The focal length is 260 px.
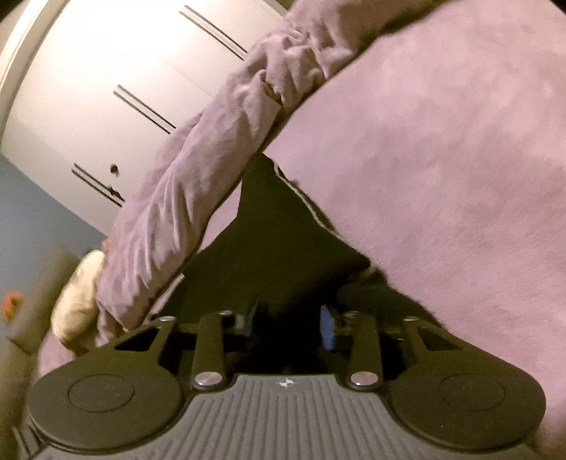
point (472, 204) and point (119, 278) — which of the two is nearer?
point (472, 204)

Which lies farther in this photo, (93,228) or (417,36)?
(93,228)

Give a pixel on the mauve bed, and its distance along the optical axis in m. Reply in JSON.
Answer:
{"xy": [442, 149], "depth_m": 0.150}

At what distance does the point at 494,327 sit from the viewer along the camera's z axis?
78mm

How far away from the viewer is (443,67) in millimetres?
190

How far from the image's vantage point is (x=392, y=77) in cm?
25.1

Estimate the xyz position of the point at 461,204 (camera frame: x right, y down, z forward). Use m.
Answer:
(0.096, -0.019, 0.121)

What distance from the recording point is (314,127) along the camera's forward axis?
13.80 inches

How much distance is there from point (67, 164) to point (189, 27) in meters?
1.557

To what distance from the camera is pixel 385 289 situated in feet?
0.416

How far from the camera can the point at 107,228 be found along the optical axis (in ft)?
6.808

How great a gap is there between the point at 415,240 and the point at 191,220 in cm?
43.6

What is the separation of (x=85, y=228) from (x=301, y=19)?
248.4cm

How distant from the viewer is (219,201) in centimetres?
49.6

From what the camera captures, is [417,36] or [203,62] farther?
[203,62]

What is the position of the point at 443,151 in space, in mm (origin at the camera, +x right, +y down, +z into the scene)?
(105, -59, 149)

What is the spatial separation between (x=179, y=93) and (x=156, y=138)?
39.8 cm

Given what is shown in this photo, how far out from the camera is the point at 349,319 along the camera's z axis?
9.2 centimetres
